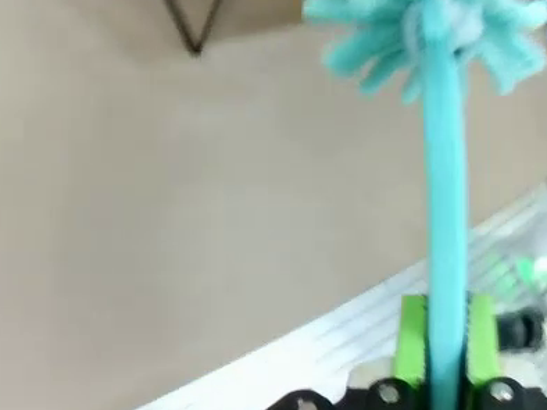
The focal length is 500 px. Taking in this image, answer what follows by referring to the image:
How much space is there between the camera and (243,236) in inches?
24.69

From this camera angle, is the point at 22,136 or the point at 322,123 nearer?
the point at 22,136

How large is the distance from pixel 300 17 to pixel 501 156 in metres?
0.452

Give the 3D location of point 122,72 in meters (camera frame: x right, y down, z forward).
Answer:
(-0.201, -0.179, 0.638)

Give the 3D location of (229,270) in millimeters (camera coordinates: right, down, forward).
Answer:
(-53, 80, 607)

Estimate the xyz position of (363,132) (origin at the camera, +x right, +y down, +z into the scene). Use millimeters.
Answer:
(138, -110, 754)

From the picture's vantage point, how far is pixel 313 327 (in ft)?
2.142

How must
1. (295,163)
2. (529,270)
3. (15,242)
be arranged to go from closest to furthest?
(15,242)
(295,163)
(529,270)

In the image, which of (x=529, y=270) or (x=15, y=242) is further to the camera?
(x=529, y=270)

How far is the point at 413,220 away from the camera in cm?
73.6

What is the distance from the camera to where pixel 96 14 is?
2.141 ft

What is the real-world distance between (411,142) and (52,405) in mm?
643

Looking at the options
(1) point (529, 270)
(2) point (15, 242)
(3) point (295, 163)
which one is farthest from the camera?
(1) point (529, 270)

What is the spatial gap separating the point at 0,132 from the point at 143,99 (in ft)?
0.632

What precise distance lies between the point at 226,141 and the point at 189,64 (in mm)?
126

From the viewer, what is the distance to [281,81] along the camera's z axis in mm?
726

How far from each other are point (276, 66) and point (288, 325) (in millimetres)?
378

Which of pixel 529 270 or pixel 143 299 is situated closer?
pixel 143 299

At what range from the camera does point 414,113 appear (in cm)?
81.6

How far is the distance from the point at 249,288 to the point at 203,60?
0.326 metres

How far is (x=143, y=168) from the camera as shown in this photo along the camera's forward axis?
1.995 feet

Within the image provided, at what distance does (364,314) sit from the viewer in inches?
27.33

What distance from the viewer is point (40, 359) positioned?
490mm
